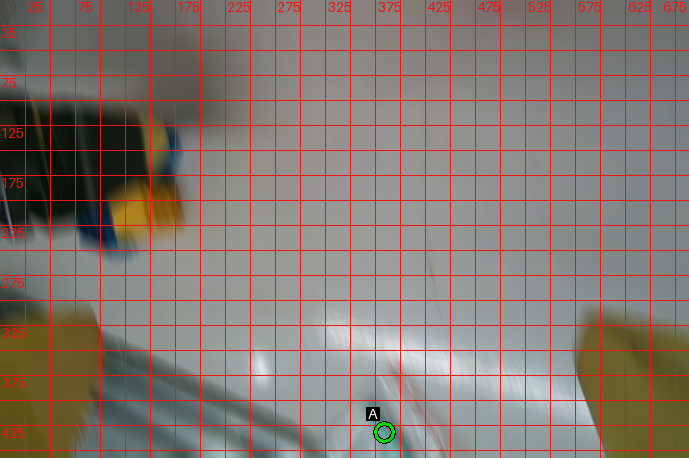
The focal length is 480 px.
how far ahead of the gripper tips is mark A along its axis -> approx. 104 millimetres
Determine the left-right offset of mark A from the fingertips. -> right by 27 millimetres
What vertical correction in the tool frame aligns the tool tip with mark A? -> down by 183 millimetres
